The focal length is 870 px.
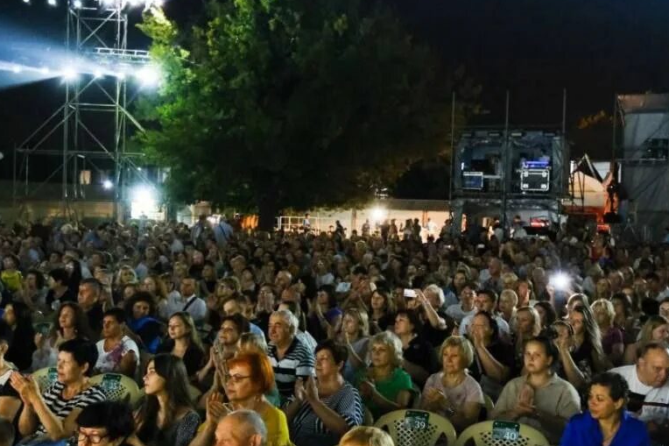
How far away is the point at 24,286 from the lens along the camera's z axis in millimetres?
9999

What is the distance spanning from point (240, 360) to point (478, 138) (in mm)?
22322

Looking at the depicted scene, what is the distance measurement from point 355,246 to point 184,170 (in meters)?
10.7

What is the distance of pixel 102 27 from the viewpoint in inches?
1113

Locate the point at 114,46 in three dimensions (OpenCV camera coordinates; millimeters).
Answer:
(-7044, -5629, 27991)

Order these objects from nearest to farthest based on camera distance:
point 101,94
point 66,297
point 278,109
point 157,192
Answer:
point 66,297 < point 278,109 < point 157,192 < point 101,94

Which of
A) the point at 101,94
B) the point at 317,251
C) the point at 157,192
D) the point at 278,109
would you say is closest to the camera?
the point at 317,251

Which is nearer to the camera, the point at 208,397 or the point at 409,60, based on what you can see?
the point at 208,397

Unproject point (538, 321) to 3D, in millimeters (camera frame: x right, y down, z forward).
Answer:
(1685, 812, 7120)

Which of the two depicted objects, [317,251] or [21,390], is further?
[317,251]

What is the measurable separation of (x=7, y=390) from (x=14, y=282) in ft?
20.4

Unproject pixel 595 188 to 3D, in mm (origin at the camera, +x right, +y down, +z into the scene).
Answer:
(11717, -1530, 38623)

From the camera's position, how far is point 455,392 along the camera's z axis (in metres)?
5.69

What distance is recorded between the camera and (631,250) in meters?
18.0

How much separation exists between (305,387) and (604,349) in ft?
10.9

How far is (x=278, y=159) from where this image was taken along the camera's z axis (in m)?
23.6

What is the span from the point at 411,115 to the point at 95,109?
35.3ft

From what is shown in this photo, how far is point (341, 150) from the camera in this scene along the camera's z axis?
2494cm

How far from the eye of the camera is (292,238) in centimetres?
1858

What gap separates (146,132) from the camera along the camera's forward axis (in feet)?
84.8

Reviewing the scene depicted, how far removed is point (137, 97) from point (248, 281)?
19163mm

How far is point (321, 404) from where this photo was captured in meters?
4.97

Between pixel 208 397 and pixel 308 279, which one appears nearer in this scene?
pixel 208 397
